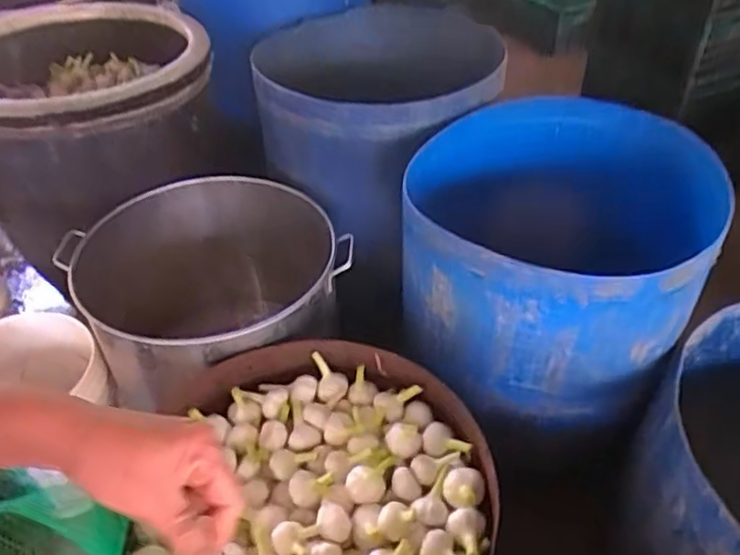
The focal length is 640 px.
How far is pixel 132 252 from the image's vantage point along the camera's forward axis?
56.16 inches

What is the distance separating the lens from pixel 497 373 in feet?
3.877

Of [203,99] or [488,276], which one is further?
[203,99]

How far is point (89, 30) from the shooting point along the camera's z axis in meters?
1.360

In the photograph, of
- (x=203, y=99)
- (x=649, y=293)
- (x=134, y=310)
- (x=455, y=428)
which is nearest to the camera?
(x=649, y=293)

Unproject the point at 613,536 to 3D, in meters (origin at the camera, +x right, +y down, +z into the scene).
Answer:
(0.429, 0.457, 1.137)

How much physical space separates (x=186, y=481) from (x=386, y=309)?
108.2cm

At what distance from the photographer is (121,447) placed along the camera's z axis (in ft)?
1.202

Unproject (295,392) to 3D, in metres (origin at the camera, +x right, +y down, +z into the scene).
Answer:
(-0.135, 0.210, 1.171)

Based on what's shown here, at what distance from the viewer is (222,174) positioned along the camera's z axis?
139.6 cm

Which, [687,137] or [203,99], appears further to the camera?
[203,99]

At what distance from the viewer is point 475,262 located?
1.036 m

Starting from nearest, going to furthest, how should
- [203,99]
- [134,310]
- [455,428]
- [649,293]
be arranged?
[649,293], [455,428], [203,99], [134,310]

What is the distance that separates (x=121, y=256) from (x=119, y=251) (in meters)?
0.011

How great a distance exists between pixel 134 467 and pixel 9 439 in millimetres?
68

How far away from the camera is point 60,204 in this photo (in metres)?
1.213

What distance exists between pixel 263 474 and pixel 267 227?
549 millimetres

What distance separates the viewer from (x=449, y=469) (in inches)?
41.49

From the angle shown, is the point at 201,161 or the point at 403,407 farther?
the point at 201,161

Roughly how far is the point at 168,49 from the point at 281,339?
2.077 feet

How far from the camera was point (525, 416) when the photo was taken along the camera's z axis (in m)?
1.228

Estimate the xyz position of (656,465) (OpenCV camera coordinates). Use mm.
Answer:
(495, 324, 1114)
